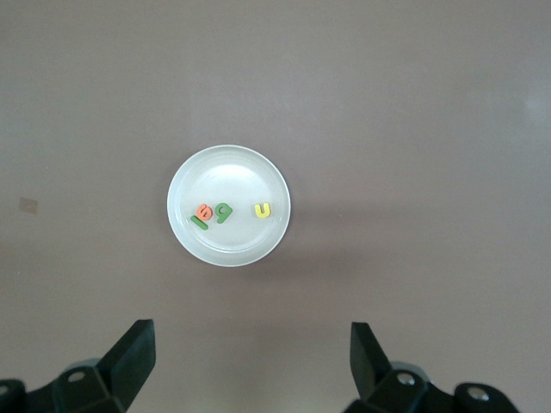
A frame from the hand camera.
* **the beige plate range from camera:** 54.4 centimetres
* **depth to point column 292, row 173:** 54.8 centimetres
